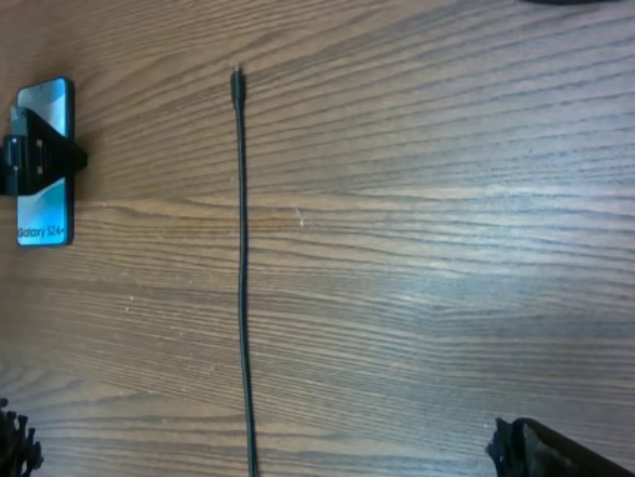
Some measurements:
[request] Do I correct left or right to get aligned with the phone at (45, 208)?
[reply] left
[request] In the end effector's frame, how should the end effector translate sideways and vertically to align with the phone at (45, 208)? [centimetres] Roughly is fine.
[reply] 22 cm left / 7 cm down
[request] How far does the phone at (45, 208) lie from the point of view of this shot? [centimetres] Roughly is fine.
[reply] 45 cm
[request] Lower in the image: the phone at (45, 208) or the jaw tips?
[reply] the jaw tips
